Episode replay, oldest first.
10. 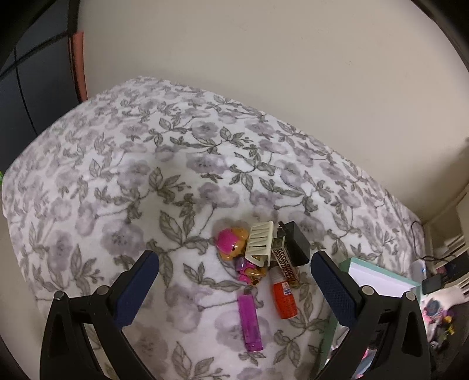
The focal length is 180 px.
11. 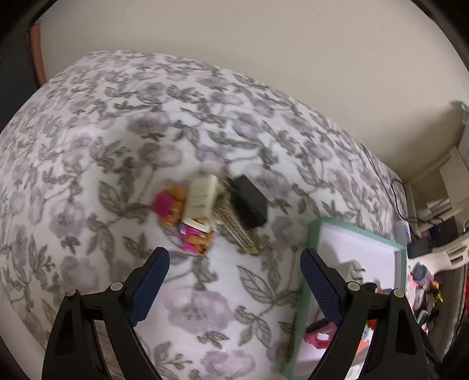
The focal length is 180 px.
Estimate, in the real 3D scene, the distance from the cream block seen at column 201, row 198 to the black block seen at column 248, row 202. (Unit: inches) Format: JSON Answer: {"answer_in": 1.9}
